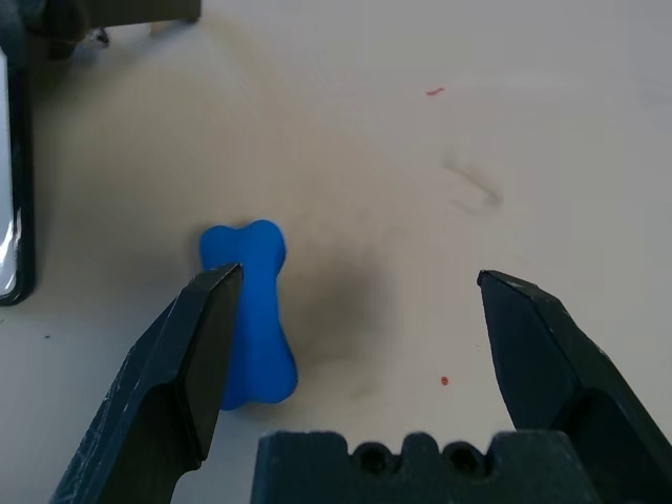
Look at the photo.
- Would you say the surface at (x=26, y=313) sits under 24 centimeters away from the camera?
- Yes.
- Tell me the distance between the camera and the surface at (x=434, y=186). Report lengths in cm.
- 18.5 centimeters.
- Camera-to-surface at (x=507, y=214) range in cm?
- 18.3 centimeters.
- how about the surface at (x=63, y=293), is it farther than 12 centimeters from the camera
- Yes.
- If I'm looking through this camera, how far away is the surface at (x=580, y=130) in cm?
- 19.9 centimeters.
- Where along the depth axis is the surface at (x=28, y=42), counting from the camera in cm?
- 13.1 centimeters.
